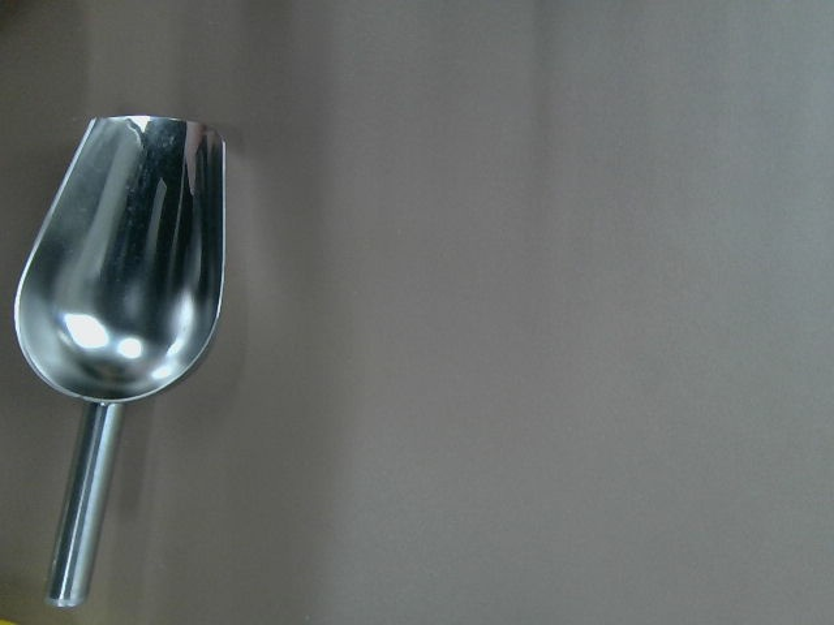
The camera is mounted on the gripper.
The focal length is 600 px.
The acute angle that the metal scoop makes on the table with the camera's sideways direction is 90 degrees.
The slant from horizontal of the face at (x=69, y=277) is 15 degrees.
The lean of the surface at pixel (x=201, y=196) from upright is 62 degrees.
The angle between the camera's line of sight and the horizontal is 86 degrees.
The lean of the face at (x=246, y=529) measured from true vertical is 90 degrees.
